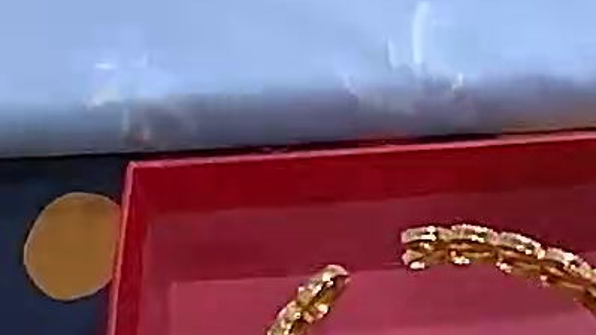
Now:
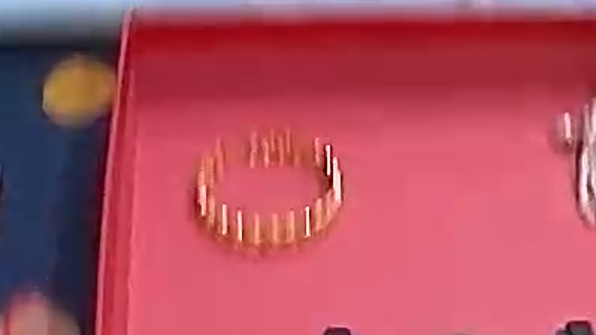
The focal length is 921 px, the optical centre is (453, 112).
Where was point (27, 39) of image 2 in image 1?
[0, 157]
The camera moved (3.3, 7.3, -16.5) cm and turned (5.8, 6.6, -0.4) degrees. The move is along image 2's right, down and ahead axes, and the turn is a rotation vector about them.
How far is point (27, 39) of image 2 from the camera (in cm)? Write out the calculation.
Same point in image 1: (0, 157)
Lens distortion: too large to triangulate
Depth: about 40.3 cm
